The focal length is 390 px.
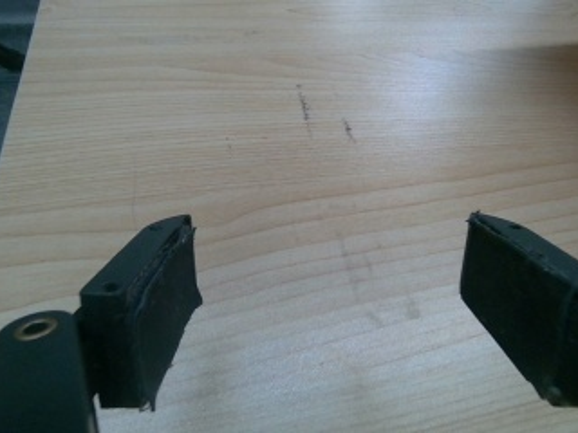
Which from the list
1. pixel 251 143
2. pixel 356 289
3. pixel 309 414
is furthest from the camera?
pixel 251 143

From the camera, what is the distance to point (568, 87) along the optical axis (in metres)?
0.25

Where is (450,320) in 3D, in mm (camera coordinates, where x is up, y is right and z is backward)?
(-42, 65, -158)

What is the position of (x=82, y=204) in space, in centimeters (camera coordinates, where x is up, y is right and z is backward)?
(0.5, -9.3, -17.5)

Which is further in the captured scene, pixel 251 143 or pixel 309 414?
pixel 251 143

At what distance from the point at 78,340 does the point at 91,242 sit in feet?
0.38

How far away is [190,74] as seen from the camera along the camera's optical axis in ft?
0.76

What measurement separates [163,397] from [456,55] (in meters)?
0.27

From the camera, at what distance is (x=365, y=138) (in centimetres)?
21.2

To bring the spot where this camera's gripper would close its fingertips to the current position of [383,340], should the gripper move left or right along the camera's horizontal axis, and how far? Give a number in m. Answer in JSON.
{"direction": "right", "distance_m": 0.027}

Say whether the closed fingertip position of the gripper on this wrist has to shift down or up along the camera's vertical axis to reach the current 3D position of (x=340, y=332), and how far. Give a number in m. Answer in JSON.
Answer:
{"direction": "down", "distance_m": 0.038}

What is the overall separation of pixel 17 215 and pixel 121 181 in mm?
45

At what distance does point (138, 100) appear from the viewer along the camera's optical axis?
8.46 inches

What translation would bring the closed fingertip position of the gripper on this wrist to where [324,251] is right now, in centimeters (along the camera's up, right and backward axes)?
(-0.8, 0.6, -5.8)

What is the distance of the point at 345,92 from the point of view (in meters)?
0.23

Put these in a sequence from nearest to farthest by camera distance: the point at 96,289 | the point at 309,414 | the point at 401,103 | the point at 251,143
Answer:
the point at 96,289 → the point at 309,414 → the point at 251,143 → the point at 401,103

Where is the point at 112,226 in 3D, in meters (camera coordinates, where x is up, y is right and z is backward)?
(-0.004, -0.077, -0.170)

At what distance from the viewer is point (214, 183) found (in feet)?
0.61

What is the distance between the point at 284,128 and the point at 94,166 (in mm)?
96

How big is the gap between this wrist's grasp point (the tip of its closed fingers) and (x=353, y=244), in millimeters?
64

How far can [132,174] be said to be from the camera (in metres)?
0.19

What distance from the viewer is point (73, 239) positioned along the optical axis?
0.17m

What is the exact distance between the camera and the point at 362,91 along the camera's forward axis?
0.768 ft

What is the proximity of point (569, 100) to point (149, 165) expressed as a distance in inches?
10.05

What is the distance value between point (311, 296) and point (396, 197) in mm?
68

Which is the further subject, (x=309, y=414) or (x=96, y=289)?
(x=309, y=414)

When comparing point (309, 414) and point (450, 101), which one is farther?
point (450, 101)
